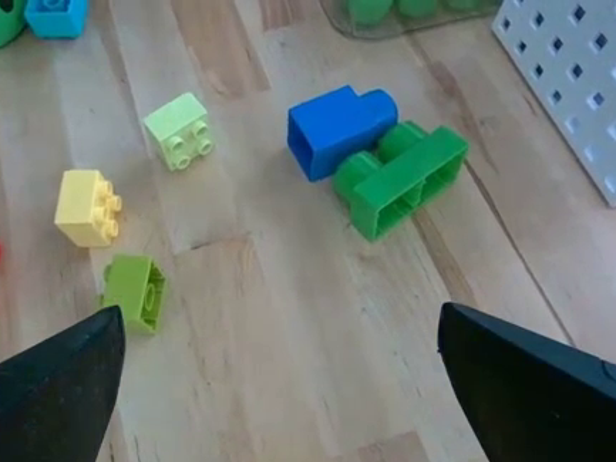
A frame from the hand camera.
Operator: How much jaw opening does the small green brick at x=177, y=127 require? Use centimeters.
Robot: 3.1 cm.
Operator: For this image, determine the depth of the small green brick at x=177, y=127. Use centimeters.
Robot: 25.3 cm.
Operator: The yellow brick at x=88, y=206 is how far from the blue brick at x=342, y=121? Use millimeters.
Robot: 141 mm.
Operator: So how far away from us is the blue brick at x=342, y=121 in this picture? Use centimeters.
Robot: 24.9 cm.
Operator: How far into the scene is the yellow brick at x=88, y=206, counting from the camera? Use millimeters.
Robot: 238 mm.
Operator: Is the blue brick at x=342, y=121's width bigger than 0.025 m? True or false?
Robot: True.
